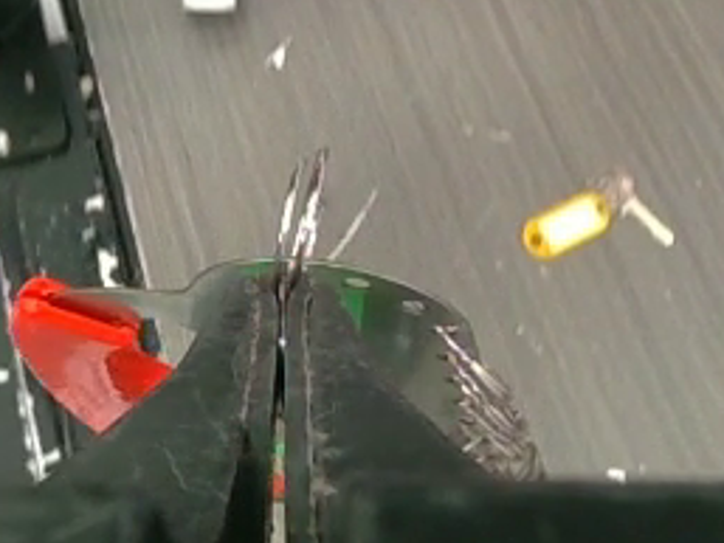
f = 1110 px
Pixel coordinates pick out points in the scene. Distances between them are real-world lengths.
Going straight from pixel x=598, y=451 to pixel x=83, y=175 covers 29.3 cm.
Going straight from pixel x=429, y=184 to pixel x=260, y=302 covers 45.6 cm.
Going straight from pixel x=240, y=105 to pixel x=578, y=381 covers 22.6 cm.
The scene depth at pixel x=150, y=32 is 60.5 cm.
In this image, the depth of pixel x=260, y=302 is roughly 13.1 cm.
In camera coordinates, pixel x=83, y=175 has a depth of 57.3 cm.
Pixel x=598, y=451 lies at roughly 54.1 cm from the camera.
